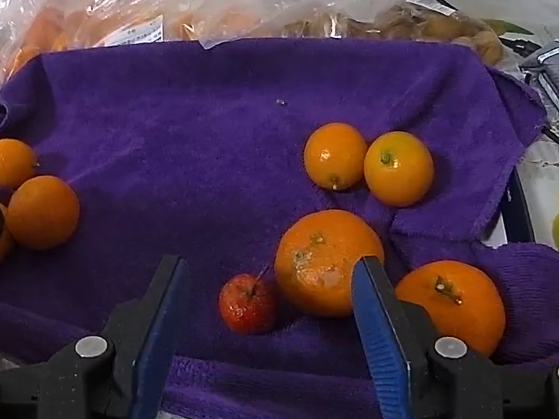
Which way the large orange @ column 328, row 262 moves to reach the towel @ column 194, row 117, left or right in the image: left.
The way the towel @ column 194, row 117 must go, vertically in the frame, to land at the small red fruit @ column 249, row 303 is down.
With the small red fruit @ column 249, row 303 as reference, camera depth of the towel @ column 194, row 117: farther.
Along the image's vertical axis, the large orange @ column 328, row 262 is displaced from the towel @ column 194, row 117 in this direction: down.
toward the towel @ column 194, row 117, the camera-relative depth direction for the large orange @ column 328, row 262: farther
